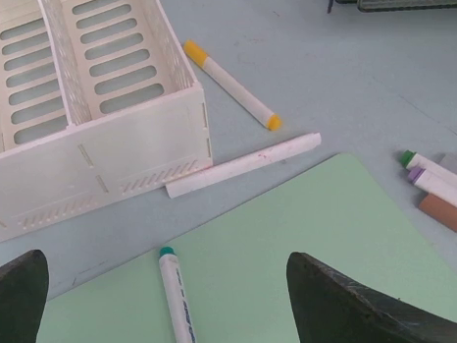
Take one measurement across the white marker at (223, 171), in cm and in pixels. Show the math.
Actual size ≈ 12.2 cm
Edge pixels: (167, 191), (321, 137)
Size in the image = sqrt((321 - 167)^2 + (191 - 137)^2) = 163 px
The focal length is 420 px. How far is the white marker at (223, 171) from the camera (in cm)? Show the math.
Depth = focal length * actual size / size in the image = 420 * 12.2 / 163 = 31.4 cm
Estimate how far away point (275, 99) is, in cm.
34.9
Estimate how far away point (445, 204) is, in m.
0.276
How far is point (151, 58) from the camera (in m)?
0.385
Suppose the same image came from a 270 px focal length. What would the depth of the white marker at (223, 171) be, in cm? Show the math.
Depth = focal length * actual size / size in the image = 270 * 12.2 / 163 = 20.2 cm
